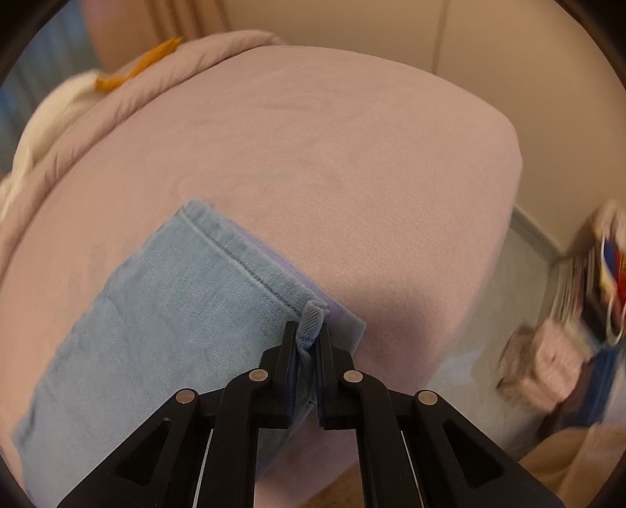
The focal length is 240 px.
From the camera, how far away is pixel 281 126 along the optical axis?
0.205m

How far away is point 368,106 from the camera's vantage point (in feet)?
0.702

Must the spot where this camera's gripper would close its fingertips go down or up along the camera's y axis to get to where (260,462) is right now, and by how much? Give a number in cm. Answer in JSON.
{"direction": "down", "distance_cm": 6.0}

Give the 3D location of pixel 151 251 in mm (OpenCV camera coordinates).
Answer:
(-115, -11, 149)

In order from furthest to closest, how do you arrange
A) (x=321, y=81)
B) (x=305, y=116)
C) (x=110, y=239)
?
(x=321, y=81)
(x=305, y=116)
(x=110, y=239)

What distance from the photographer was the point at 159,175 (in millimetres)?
195

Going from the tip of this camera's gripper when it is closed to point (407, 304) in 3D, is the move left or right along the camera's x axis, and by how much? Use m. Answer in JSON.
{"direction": "right", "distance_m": 0.049}

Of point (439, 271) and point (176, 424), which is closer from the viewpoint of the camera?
point (176, 424)

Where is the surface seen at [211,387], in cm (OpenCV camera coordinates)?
(-5.1, 6.2, 10.8)

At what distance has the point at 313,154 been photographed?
18.0 cm

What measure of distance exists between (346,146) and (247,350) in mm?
168

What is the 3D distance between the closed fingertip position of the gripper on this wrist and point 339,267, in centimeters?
3.9

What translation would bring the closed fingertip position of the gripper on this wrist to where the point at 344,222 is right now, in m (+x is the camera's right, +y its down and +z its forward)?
(0.020, -0.064, 0.016)

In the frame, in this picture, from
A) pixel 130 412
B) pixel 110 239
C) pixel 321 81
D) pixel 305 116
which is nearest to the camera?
pixel 130 412

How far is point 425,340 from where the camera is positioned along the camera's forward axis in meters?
0.109

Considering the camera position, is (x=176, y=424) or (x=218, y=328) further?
(x=218, y=328)

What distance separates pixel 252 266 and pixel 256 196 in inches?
2.25

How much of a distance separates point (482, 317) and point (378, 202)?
0.714 m

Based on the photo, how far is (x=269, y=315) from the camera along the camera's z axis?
12.0cm

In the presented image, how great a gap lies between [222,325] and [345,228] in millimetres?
89

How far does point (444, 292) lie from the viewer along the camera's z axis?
0.118 metres

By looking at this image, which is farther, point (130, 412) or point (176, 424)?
point (130, 412)

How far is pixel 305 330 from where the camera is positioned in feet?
0.341

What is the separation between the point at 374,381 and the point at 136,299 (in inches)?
6.01

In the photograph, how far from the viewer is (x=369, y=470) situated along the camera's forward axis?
0.041 m

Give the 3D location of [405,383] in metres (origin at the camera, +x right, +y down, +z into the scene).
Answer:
(0.046, 0.056, 0.102)

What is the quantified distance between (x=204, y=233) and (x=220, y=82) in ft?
1.182
